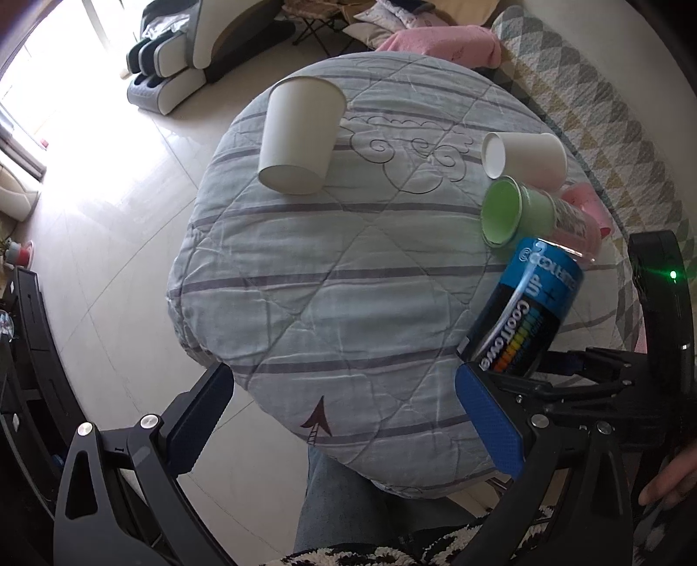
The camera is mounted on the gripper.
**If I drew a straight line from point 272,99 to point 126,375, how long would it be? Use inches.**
45.7 inches

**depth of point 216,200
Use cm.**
21.3 centimetres

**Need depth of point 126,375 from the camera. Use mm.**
795 millimetres

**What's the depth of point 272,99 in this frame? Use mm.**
177 millimetres

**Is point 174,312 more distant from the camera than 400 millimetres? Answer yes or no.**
No

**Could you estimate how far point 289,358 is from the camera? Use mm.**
193 millimetres

